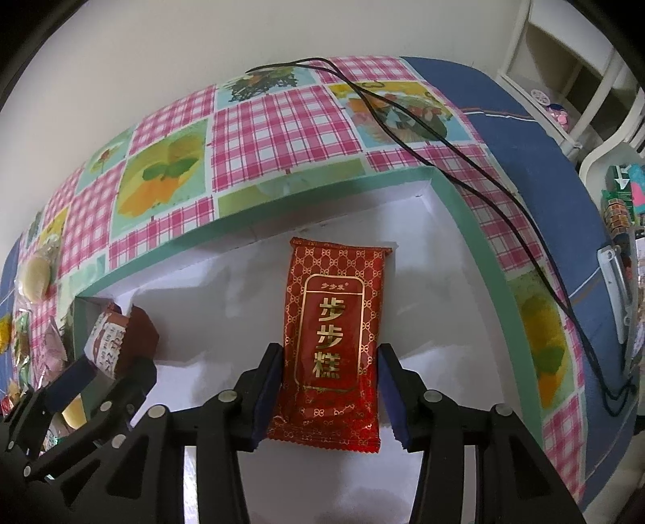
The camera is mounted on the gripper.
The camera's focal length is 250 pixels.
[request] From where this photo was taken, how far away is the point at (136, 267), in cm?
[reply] Approximately 13.4 centimeters.
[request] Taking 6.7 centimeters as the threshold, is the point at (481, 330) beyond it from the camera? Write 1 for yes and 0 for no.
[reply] 1
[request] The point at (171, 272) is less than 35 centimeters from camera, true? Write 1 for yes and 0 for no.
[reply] 1
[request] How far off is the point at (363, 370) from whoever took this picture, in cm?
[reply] About 11.3 centimeters from the camera.
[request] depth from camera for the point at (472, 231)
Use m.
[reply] It's roughly 0.129 meters from the lens.
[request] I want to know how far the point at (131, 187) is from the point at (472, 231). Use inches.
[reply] 11.9 inches
